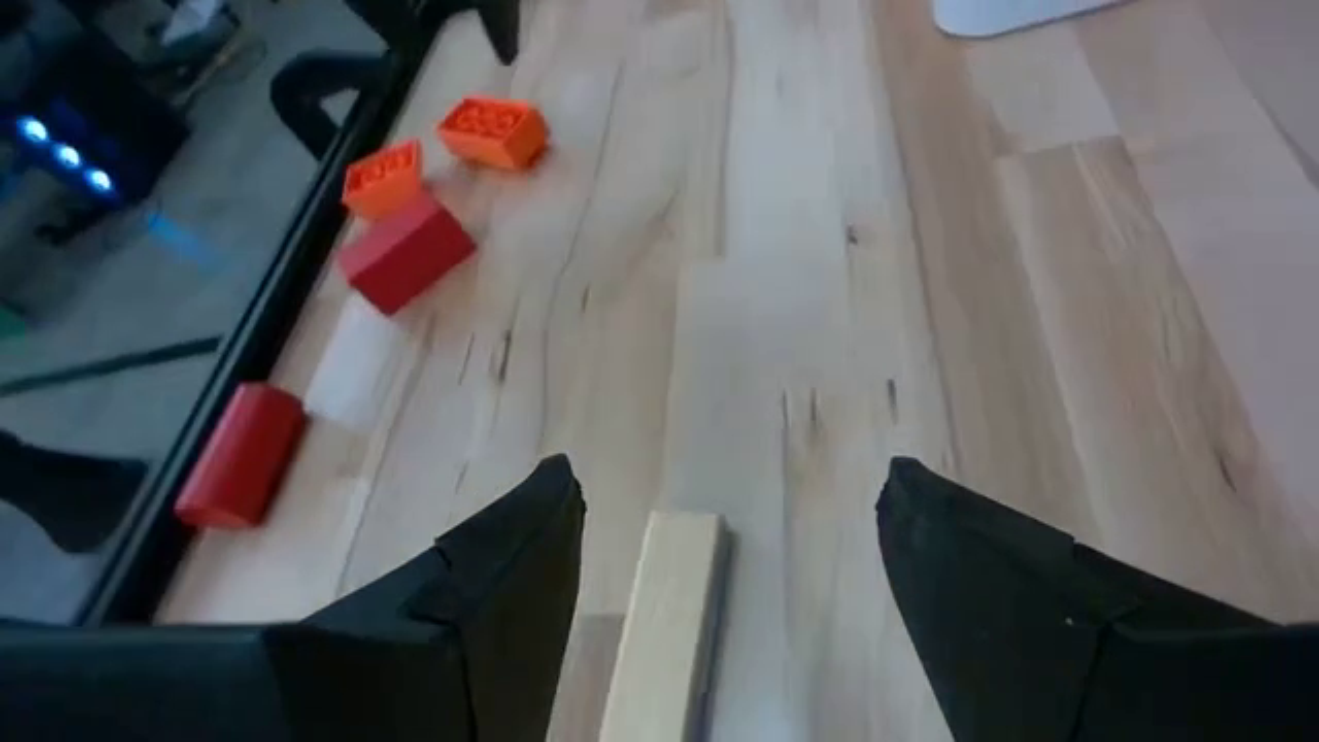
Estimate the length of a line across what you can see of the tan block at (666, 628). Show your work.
Actual size ≈ 2.7 cm
Edges: (624, 622), (716, 636)
Size in the image = √((716 - 624)² + (636 - 622)²) = 93 px
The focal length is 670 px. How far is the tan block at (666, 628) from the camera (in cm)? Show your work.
Depth = focal length × actual size / size in the image = 670 × 2.7 / 93 = 19.5 cm
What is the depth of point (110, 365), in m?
2.118
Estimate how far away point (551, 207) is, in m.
0.348
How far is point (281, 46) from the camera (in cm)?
322.4
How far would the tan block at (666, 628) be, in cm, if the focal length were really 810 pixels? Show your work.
Depth = focal length × actual size / size in the image = 810 × 2.7 / 93 = 23.5 cm
